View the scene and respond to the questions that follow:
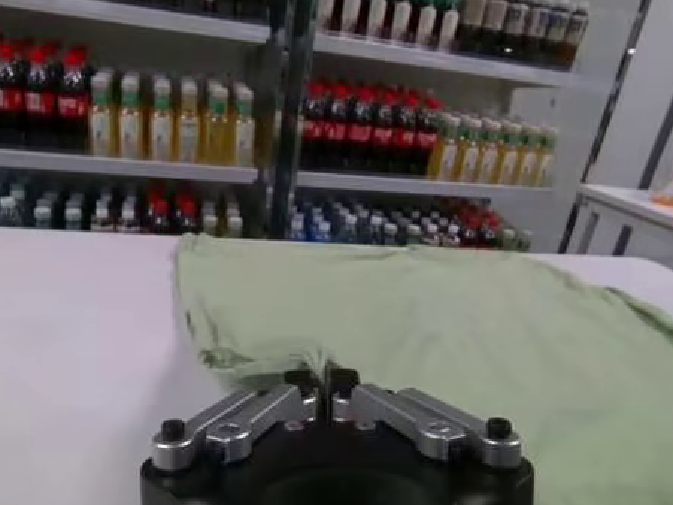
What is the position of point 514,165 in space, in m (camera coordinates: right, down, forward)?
(0.556, -0.276, 1.601)

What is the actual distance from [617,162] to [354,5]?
1.836m

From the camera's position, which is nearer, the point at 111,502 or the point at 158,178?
the point at 111,502

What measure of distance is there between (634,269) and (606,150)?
6.360ft

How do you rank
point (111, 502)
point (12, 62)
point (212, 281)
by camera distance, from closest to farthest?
point (111, 502) < point (212, 281) < point (12, 62)

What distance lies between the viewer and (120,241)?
57.9cm

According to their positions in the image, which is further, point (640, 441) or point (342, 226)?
point (342, 226)

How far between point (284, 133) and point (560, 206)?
96.1 centimetres

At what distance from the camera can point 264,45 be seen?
126.7 cm

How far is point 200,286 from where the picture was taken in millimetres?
507

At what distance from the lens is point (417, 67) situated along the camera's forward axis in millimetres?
1670

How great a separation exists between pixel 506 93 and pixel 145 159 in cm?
134.6

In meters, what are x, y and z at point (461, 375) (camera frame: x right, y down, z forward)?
(0.111, 0.110, 0.448)

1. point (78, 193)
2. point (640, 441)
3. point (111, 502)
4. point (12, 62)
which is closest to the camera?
point (111, 502)

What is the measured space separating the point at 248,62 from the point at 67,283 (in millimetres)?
1123

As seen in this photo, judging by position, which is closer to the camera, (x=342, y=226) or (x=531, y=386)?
(x=531, y=386)

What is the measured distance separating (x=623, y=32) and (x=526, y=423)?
1466mm

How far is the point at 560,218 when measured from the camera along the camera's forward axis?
1654mm

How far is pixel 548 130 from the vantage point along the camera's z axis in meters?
1.603

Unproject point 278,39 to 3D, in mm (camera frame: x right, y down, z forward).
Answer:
(-143, -514, 1177)

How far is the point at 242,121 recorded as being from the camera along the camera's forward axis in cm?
129.2

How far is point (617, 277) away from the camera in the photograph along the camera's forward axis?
77.1 cm

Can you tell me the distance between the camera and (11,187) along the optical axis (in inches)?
49.69
